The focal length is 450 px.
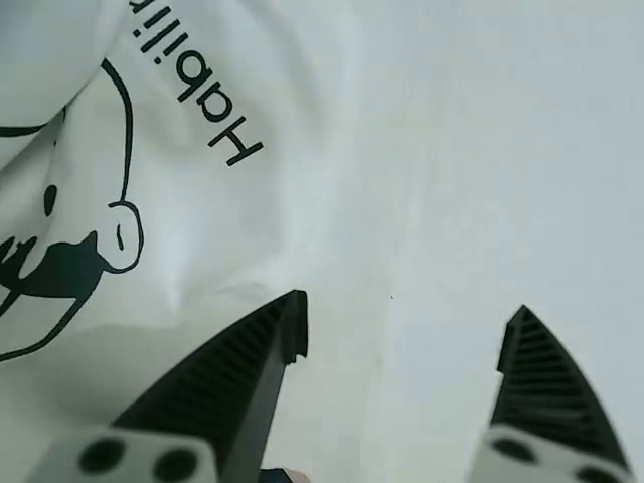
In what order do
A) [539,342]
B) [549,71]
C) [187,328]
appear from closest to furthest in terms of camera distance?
[539,342] → [549,71] → [187,328]

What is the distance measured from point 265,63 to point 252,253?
0.09 metres

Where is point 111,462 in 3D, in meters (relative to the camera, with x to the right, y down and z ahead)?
(-0.034, 0.034, 0.071)

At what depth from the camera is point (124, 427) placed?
0.268 ft

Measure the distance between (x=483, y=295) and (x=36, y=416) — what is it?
0.863 ft

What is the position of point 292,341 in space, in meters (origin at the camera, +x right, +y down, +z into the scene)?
(-0.011, 0.028, 0.126)

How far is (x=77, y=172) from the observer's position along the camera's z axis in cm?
21.4

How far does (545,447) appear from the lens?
7.6 cm

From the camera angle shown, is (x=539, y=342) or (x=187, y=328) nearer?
(x=539, y=342)

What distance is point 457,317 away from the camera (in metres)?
0.24

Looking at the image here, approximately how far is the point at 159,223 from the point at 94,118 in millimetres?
55

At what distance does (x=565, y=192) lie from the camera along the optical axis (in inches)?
8.45

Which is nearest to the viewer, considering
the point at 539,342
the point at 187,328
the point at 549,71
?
the point at 539,342

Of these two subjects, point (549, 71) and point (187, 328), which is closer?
point (549, 71)

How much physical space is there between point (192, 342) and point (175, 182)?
88mm

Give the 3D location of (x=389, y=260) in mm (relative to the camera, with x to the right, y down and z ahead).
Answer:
(29, 9, 227)

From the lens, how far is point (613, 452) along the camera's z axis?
0.08m

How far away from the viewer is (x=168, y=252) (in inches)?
8.98

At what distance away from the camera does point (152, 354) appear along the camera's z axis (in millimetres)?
249

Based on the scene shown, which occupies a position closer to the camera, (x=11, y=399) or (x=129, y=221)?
(x=129, y=221)

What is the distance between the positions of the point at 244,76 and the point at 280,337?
130mm

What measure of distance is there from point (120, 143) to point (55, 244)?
2.50 inches

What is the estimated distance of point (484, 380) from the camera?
250 millimetres
